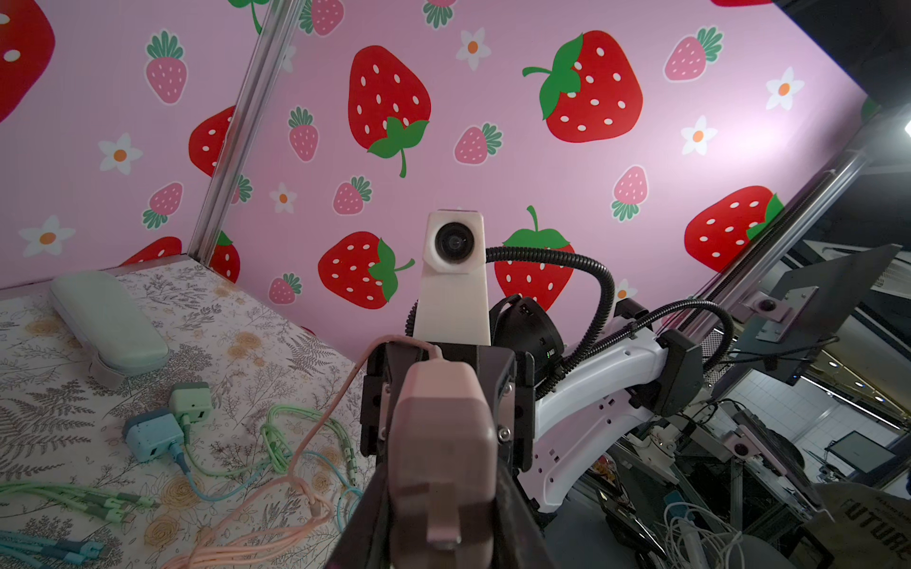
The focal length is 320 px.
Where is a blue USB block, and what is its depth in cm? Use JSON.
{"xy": [153, 431], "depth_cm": 36.7}
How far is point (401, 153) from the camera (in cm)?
65.5
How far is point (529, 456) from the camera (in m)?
0.19
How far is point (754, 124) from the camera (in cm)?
58.5
